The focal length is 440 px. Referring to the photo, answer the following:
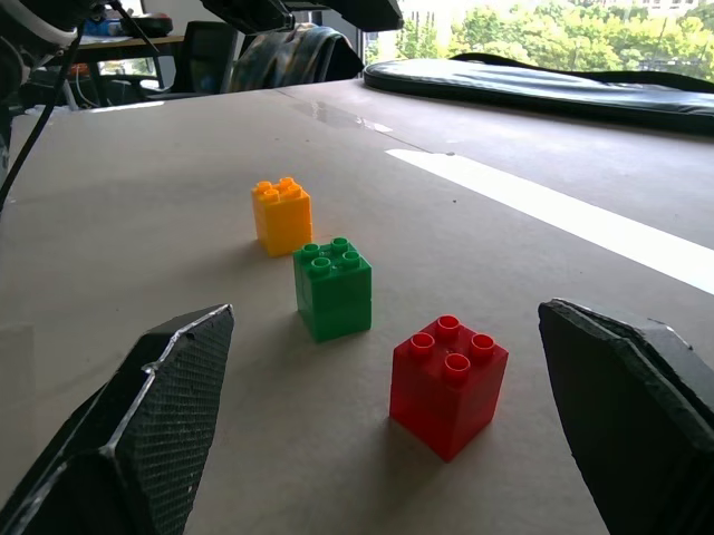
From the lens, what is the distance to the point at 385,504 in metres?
0.147

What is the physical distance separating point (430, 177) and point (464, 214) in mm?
78

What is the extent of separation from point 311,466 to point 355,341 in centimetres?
7.1

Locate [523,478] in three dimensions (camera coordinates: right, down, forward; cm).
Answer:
(6.1, 7.4, 15.3)

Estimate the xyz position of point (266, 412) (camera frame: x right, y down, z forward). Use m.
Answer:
(-0.035, 0.060, 0.181)

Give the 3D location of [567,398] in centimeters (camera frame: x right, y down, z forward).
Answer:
(4.3, 2.5, 8.6)

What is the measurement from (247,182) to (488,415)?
30.3 cm

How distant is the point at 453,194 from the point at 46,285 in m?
0.297

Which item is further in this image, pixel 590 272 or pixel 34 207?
pixel 34 207

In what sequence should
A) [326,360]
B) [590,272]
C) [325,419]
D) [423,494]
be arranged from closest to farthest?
[423,494]
[325,419]
[326,360]
[590,272]

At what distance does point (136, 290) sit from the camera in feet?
0.842

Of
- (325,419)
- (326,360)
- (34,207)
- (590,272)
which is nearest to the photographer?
(325,419)

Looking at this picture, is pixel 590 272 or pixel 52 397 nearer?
pixel 52 397

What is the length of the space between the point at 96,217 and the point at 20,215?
63 mm

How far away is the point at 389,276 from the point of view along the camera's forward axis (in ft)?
0.868

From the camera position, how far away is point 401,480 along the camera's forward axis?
0.155m

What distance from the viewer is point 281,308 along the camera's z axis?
24.1 cm

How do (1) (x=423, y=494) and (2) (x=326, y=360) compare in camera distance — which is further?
(2) (x=326, y=360)

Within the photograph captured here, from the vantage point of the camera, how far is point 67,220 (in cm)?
33.6

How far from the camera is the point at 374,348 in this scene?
214mm

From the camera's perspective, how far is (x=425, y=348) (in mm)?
157

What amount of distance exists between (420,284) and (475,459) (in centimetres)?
11.4

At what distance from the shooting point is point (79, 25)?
1.020ft
